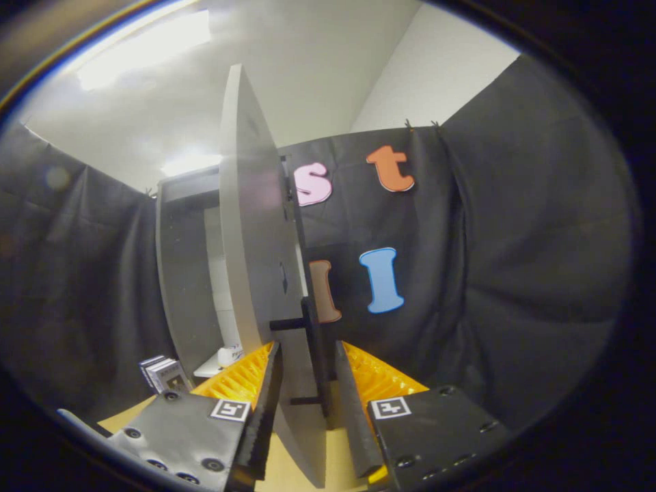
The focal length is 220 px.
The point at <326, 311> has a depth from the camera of 960 millimeters.
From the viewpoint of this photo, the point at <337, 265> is 967 millimeters away.
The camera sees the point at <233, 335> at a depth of 712 millimeters.
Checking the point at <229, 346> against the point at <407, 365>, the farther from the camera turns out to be the point at <407, 365>.
